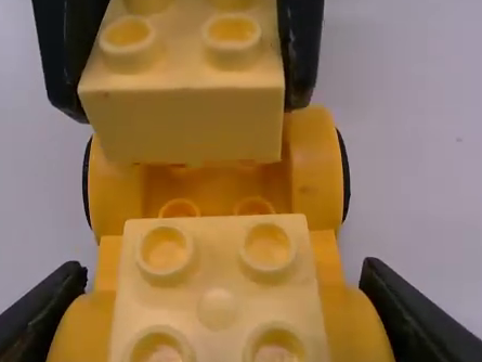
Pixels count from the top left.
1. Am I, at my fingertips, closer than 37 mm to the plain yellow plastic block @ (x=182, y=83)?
No.
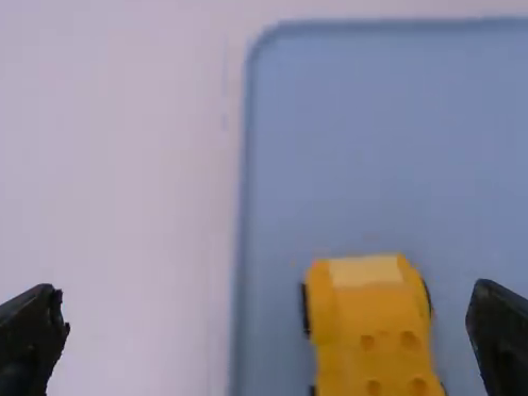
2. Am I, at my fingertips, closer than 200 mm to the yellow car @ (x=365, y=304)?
Yes.
